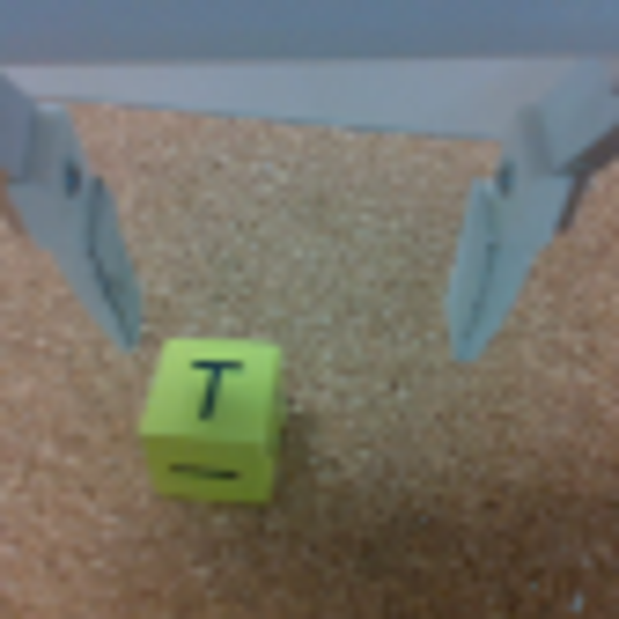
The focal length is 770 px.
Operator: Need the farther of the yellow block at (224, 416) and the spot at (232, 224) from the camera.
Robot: the spot at (232, 224)
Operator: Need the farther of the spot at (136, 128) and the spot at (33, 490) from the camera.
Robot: the spot at (136, 128)
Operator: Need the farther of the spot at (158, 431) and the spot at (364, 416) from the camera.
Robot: the spot at (364, 416)
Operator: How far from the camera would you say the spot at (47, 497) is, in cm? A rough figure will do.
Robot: 23 cm
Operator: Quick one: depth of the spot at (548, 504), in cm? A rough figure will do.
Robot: 23 cm
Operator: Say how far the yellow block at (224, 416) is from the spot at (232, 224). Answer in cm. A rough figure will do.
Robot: 12 cm
